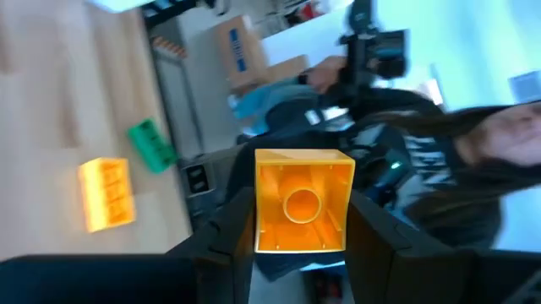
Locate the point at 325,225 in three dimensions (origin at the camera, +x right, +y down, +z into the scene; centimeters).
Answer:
(1.8, 2.4, 9.4)

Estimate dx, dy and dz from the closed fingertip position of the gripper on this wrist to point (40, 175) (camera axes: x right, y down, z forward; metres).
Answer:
(-0.204, -0.002, 0.116)

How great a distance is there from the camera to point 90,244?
0.819 ft

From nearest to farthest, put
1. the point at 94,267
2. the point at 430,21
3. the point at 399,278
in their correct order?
the point at 94,267 < the point at 399,278 < the point at 430,21

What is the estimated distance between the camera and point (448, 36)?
9.245ft

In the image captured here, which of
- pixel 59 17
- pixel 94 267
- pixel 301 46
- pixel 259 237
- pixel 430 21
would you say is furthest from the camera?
pixel 301 46

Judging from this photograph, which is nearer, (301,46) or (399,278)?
(399,278)

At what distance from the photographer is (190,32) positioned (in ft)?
7.722

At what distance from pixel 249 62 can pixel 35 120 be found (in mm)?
2820

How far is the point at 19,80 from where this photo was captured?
0.756ft

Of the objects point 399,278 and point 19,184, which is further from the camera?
point 19,184

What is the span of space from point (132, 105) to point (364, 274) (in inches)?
13.75

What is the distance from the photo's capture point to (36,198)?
219 millimetres

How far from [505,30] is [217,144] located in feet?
9.881

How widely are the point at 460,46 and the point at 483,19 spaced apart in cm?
32.4

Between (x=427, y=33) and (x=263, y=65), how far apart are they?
1779mm

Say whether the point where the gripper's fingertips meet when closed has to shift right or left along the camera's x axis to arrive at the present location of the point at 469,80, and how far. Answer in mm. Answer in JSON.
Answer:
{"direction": "right", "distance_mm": 2014}

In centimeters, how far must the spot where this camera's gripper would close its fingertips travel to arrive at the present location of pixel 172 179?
30.9

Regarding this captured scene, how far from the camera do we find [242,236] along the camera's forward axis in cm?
6.9

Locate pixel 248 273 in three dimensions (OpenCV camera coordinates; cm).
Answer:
(-0.7, 3.6, 8.3)

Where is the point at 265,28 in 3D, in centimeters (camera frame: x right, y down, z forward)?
(-8.6, -169.2, 365.2)

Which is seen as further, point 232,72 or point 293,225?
point 232,72

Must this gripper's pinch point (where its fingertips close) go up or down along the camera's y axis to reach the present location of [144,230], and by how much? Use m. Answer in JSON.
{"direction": "down", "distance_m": 0.069}

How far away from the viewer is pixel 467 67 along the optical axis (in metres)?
2.779

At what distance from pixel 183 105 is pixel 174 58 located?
14.59 inches

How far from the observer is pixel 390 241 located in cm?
6.6

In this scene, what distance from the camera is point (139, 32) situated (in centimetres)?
39.8
